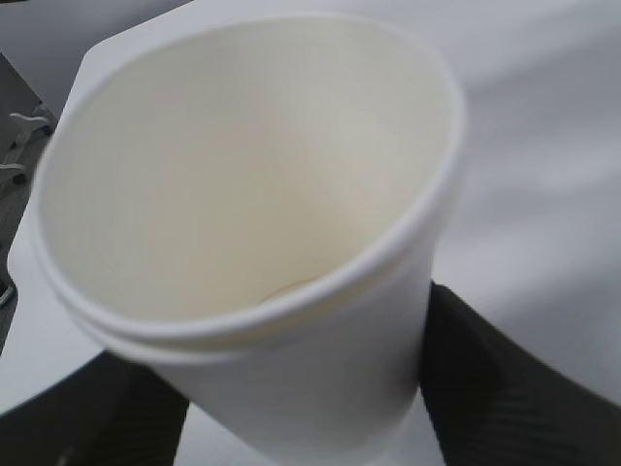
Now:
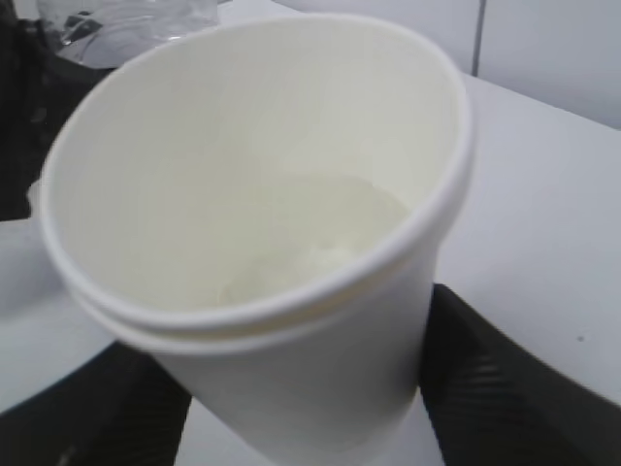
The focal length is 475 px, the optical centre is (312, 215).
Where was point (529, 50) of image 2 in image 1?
out of view
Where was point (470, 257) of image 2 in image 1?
out of view
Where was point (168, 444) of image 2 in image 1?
on the gripper
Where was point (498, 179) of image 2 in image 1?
out of view
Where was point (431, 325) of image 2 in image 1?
on the gripper
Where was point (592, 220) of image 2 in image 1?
out of view
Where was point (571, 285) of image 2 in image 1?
out of view
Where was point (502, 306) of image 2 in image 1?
out of view
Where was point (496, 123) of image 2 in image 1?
out of view
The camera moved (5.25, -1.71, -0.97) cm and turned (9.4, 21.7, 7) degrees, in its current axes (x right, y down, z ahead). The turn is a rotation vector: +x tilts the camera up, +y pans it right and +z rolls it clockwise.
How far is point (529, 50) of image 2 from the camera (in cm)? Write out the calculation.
Match in image 1: out of view, so can't triangulate
Depth ≈ 37.9 cm
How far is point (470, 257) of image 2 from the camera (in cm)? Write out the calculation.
Match in image 1: out of view, so can't triangulate
Depth ≈ 27.2 cm
